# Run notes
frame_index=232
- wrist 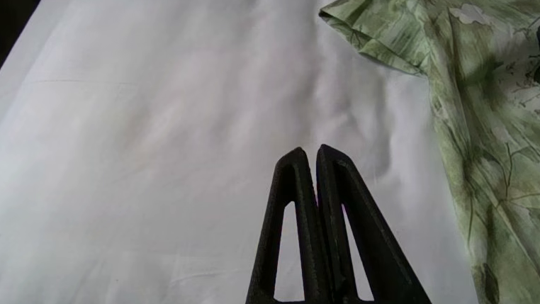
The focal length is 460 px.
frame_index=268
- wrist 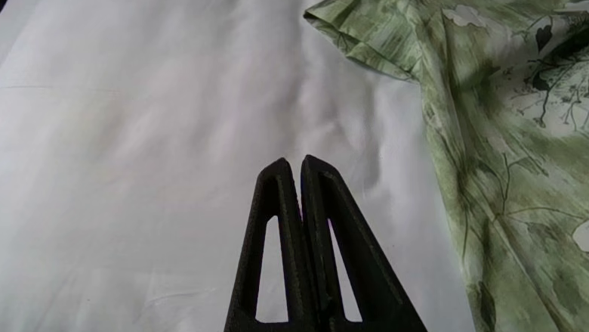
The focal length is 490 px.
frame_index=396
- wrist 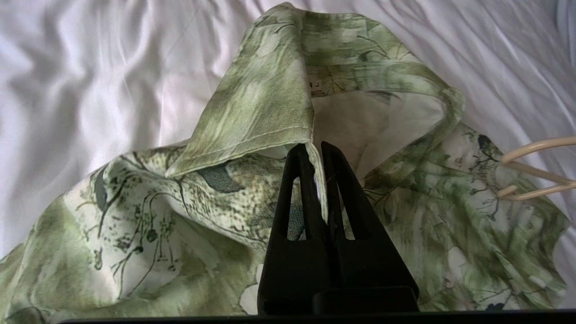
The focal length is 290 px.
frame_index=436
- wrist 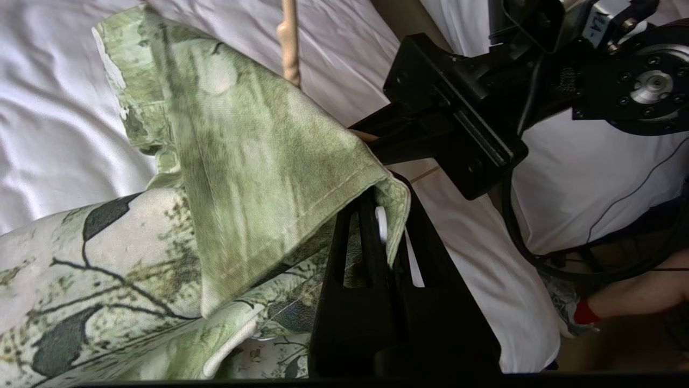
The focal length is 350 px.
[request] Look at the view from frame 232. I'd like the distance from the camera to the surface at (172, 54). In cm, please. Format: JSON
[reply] {"result_cm": 39.6}
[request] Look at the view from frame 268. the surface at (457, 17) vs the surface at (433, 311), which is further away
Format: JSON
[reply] {"result": "surface at (457, 17)"}
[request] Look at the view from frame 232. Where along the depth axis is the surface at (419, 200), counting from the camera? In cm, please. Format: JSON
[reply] {"result_cm": 32.5}
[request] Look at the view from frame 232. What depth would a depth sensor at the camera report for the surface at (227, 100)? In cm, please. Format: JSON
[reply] {"result_cm": 36.9}
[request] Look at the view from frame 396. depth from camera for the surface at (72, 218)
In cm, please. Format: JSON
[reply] {"result_cm": 16.6}
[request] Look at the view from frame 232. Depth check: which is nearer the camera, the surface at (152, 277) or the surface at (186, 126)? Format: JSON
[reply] {"result": "surface at (152, 277)"}
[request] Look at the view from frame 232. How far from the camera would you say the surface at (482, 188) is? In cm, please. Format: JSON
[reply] {"result_cm": 32.1}
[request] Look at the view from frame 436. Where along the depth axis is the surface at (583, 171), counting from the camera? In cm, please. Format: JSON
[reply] {"result_cm": 92.1}
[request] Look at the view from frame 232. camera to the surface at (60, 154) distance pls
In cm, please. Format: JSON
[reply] {"result_cm": 31.3}
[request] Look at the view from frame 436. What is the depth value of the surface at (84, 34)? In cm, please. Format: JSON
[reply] {"result_cm": 38.5}
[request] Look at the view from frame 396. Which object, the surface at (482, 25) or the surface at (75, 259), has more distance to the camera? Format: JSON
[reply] {"result": "surface at (482, 25)"}
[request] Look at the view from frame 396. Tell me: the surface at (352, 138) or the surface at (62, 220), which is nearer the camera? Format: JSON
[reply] {"result": "surface at (62, 220)"}
